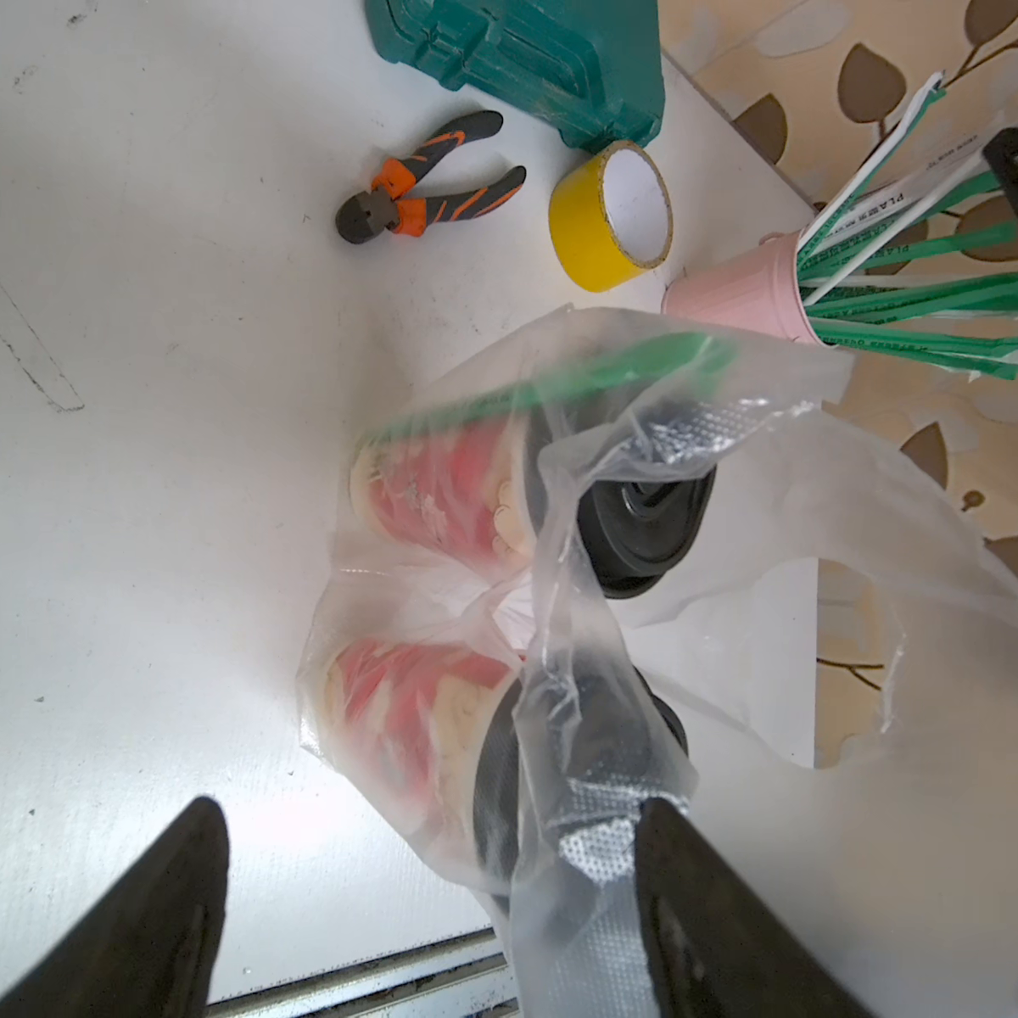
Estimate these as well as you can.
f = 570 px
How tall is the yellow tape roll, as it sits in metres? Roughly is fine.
roughly 0.05 m

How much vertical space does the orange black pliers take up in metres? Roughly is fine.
roughly 0.02 m

